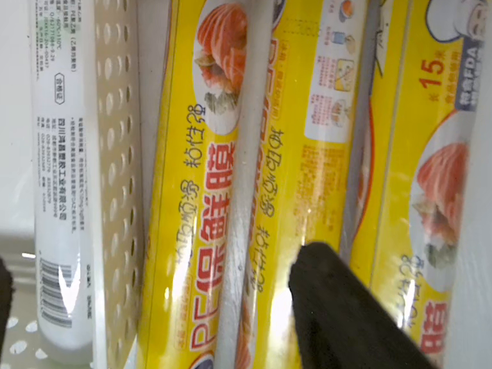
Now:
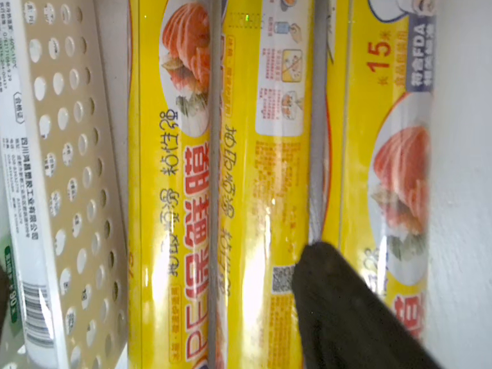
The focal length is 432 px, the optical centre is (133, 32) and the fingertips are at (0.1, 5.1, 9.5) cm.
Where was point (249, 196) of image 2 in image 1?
[291, 196]
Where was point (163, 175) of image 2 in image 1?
[186, 167]
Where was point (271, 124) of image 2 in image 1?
[318, 130]
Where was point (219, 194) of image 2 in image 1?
[255, 193]
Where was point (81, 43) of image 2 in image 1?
[124, 31]
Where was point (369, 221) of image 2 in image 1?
[408, 229]
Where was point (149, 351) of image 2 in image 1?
[164, 338]
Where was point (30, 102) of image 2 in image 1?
[92, 84]
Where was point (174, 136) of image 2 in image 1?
[199, 130]
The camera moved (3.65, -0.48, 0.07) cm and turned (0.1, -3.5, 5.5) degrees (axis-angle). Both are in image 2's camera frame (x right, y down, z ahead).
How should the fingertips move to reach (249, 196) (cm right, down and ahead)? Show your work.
Match in image 1: (291, 196)
Lens distortion: small
With the camera's turn undone = (291, 196) rotated by (-0.1, 3.5, -5.5) degrees = (337, 184)
Parallax in x = 337 - 249 = 88 px
Pixels from centre = 337 - 133 = 204 px
Depth = (focal length * move right - pixels from centre * move ahead) / parallax = (432 * 3.65 - 204 * 0.07) / 88 = (1576.8 - 14.28) / 88 = 1562.52 / 88 = 17.8 cm
Right of the camera: about 4.8 cm
Down from the camera: about 6.3 cm
Offset = (right, down, depth) - fingertips = (4.8, 6.3, 17.8) - (0.1, 5.1, 9.5) = (4.7, 1.2, 8.3) cm
If I closed now, would that point be between the fingertips? no
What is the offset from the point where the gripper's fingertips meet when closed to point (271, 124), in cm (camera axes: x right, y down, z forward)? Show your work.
Match in image 1: (318, 130)
Lens distortion: small
With the camera's turn undone = (318, 130) rotated by (-0.1, 3.5, -5.5) degrees = (359, 114)
Parallax in x = 359 - 271 = 88 px
Pixels from centre = 359 - 133 = 226 px
Depth = (focal length * move right - pixels from centre * move ahead) / parallax = (432 * 3.65 - 226 * 0.07) / 88 = (1576.8 - 15.82) / 88 = 1560.98 / 88 = 17.7 cm
Right of the camera: about 5.7 cm
Down from the camera: about 3.5 cm
Offset = (right, down, depth) - fingertips = (5.7, 3.5, 17.7) - (0.1, 5.1, 9.5) = (5.6, -1.6, 8.2) cm
If I closed now, would that point be between the fingertips? no
